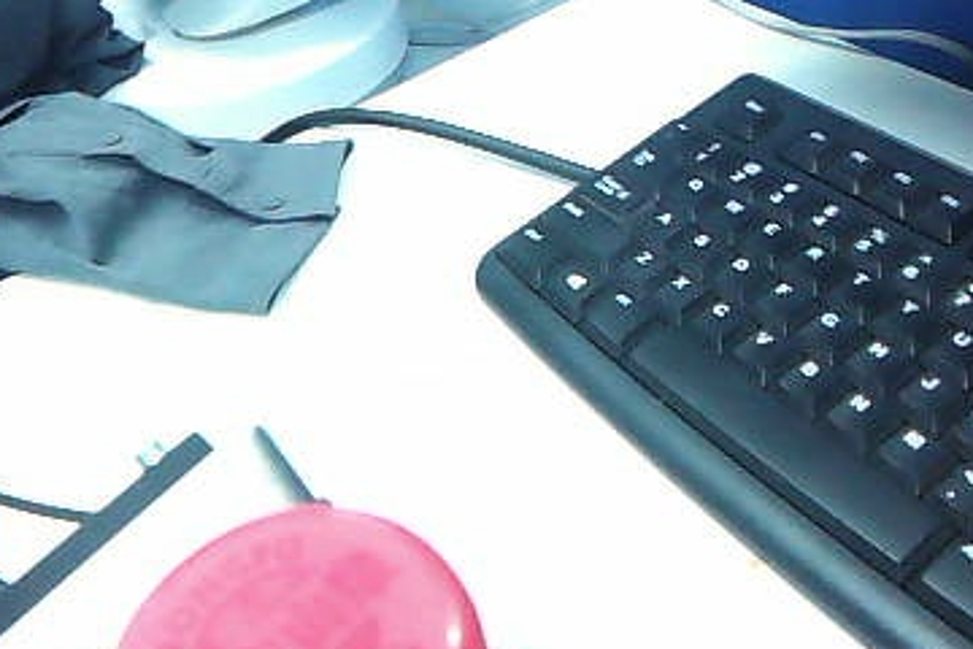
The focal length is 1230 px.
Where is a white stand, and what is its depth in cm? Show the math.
Location: (320, 58)
Endpoints: (144, 66), (406, 44)
Size in the image = √((406 − 144)² + (66 − 44)²) = 263 px
Real size ≈ 14.6 cm
Depth = focal length × real size / size in the image = 1230 × 14.6 / 263 = 68.3 cm
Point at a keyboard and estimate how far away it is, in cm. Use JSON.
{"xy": [960, 409], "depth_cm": 36.0}
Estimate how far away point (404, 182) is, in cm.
54.3
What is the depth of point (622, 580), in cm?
36.4
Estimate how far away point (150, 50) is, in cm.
68.8
